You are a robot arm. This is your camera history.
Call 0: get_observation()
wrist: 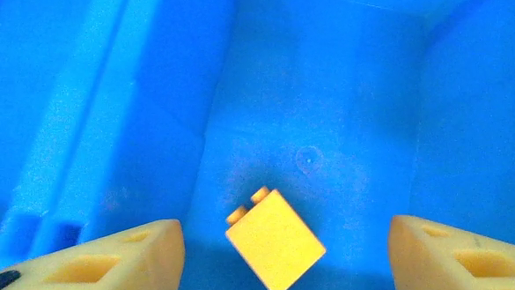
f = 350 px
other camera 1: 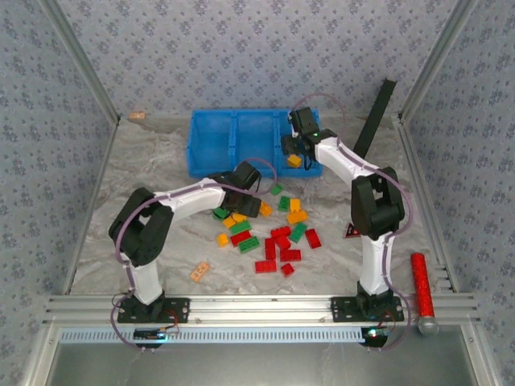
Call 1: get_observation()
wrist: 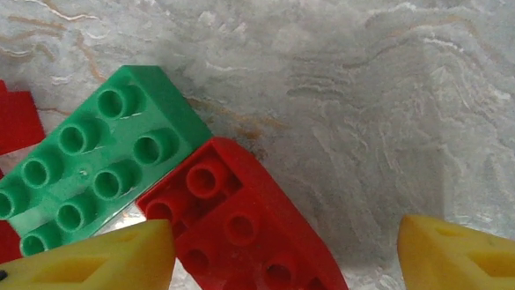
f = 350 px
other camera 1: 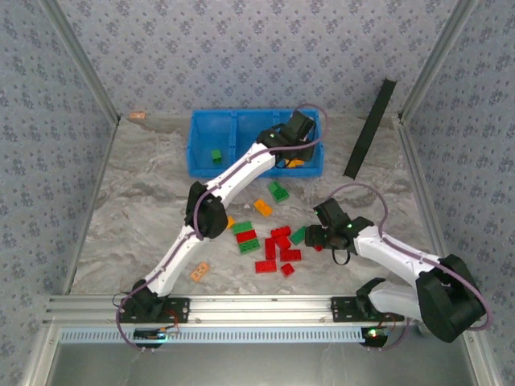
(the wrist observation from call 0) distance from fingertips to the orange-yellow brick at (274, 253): 76 millimeters
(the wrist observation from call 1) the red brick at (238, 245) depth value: 89 millimeters
